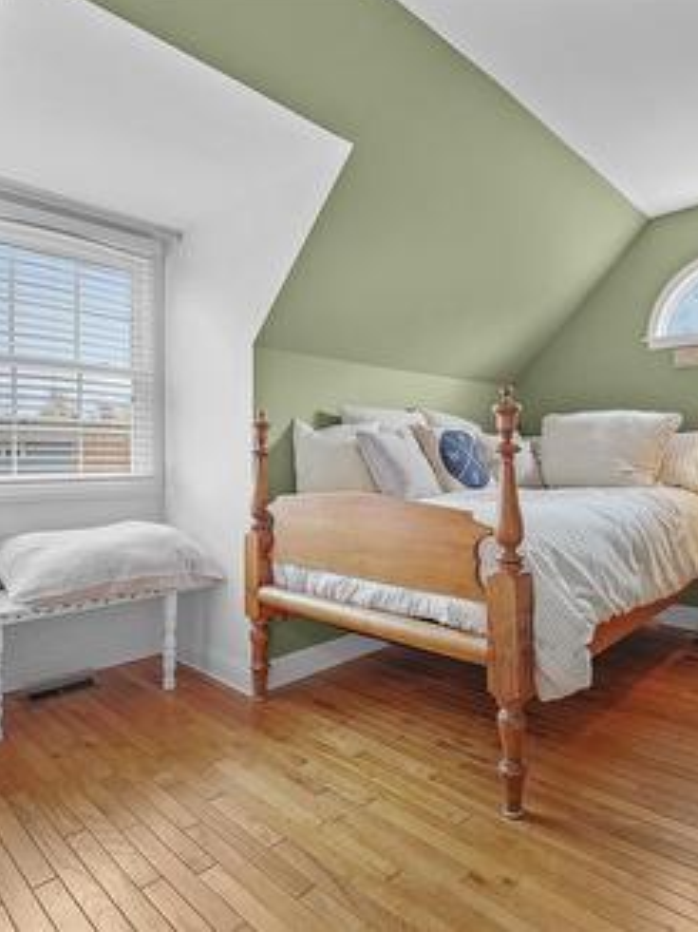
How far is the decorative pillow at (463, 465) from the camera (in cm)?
289.5
